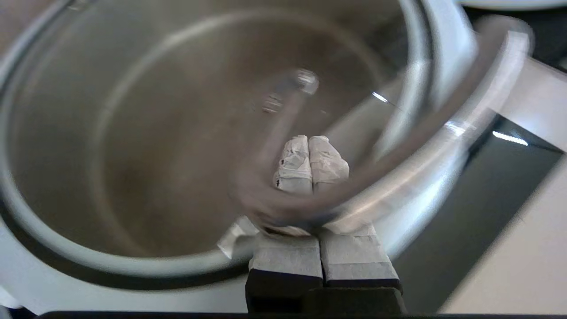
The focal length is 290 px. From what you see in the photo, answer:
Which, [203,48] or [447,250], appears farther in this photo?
[203,48]

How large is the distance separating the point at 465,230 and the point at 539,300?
0.228 feet

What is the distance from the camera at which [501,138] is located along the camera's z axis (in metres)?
0.289

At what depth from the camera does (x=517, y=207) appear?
0.862ft

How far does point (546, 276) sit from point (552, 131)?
142 millimetres

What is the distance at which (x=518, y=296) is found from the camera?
0.232 metres

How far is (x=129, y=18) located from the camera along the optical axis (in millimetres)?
299

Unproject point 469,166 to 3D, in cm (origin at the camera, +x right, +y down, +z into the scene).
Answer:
(18.2, 0.2, 28.1)

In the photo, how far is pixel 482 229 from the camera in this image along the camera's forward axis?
0.260 metres

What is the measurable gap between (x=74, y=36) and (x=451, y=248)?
404mm

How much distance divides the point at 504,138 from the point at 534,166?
3.6 cm

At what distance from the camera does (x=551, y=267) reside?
238 mm

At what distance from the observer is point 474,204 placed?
270 mm

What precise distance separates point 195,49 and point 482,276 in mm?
367

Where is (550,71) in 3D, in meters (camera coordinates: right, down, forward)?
(0.289, -0.101, 0.312)

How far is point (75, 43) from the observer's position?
0.277 meters

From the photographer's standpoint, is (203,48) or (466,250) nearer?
(466,250)

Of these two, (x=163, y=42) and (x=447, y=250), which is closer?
(x=447, y=250)

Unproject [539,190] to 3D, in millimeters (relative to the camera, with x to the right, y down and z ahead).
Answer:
(236, 25, 264)

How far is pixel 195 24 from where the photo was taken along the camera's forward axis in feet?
1.080

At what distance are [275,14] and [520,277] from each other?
13.42 inches
